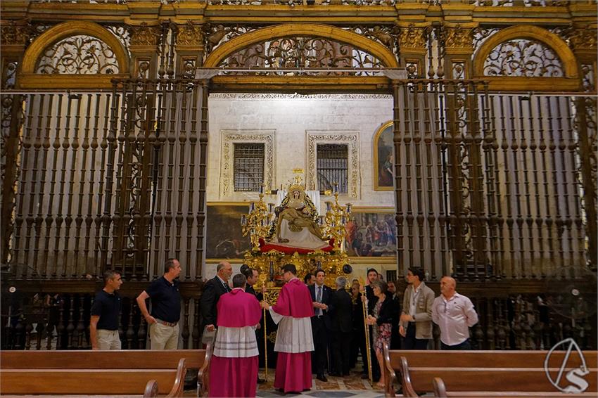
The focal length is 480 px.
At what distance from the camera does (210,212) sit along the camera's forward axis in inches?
581

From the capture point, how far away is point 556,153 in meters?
8.09

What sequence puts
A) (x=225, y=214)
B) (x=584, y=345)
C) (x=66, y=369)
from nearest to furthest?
(x=66, y=369), (x=584, y=345), (x=225, y=214)

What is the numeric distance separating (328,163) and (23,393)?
1265cm

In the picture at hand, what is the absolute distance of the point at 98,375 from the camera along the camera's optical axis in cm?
351

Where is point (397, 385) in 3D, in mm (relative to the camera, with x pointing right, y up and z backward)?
(1349, -2549, -6523)

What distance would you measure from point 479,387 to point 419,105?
5222 mm

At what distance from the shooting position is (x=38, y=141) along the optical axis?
24.9 feet

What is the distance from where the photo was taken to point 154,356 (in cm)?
444

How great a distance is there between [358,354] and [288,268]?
10.8 feet

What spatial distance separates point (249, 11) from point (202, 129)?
2.27 m

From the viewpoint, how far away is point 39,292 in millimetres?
7016

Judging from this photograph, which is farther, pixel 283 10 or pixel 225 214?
pixel 225 214

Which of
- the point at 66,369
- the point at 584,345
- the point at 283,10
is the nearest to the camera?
the point at 66,369

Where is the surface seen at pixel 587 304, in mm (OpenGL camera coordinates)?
(4151, -1516, -6887)

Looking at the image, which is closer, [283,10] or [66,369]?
[66,369]

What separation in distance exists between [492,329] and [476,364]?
274 cm

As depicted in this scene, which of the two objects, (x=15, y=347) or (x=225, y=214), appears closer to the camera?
(x=15, y=347)

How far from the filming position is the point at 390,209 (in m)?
14.8

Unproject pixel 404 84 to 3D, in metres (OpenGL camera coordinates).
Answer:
(1.74, 1.87, -7.84)

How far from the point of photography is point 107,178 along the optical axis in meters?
7.44

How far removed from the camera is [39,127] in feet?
25.0

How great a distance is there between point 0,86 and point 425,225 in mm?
7376
